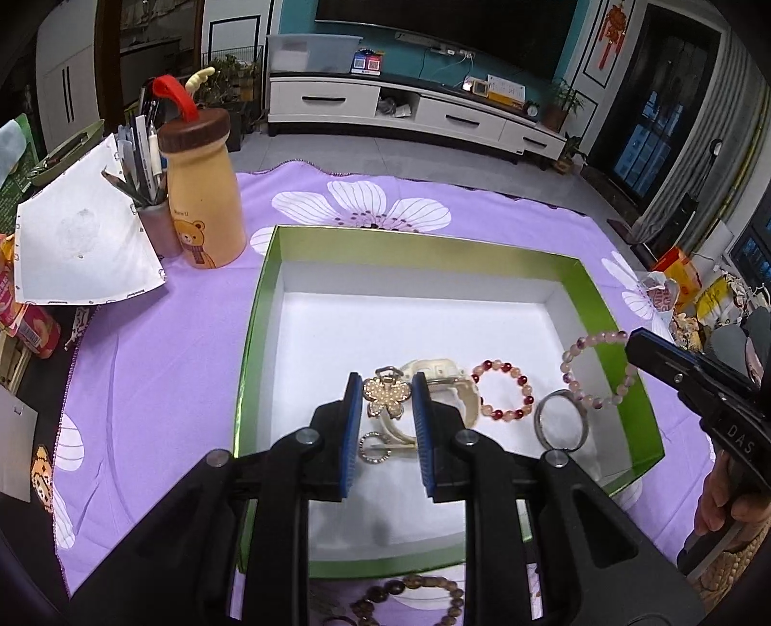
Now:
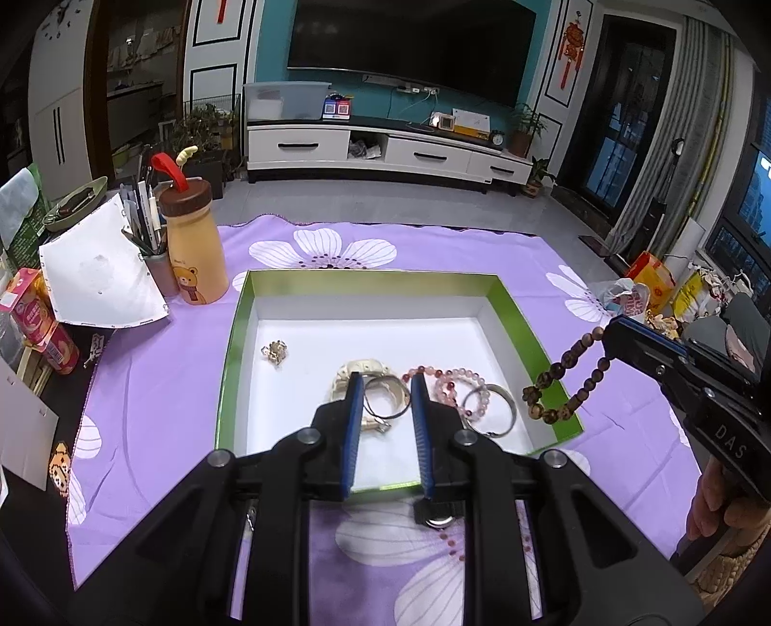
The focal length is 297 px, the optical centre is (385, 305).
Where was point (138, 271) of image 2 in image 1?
[129, 227]
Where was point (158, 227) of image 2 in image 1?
[158, 171]
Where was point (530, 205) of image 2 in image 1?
[559, 182]
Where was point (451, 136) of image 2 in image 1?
[485, 102]
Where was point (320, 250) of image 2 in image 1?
[361, 205]
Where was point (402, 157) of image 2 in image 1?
[433, 119]
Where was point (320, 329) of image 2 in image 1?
[366, 308]
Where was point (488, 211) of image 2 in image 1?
[517, 183]
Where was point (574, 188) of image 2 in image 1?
[604, 170]
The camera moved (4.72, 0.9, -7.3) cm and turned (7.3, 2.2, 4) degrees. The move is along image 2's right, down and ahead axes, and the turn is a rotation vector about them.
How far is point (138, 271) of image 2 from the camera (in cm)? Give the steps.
In image 1: (129, 227)
Lens distortion: too large to triangulate
Estimated depth ≈ 25.9 cm
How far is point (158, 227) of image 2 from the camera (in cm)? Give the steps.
In image 1: (158, 171)
Lens distortion: too large to triangulate
Estimated depth ≈ 29.0 cm
